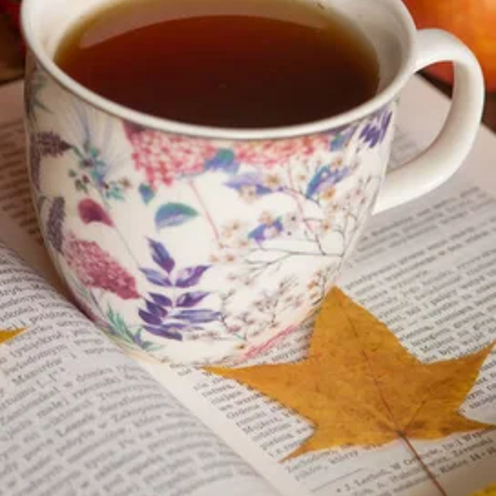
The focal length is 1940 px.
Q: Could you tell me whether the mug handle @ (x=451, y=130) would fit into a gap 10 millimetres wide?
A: nope
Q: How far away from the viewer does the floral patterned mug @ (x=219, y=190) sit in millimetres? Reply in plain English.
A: The floral patterned mug @ (x=219, y=190) sits about 440 millimetres away.
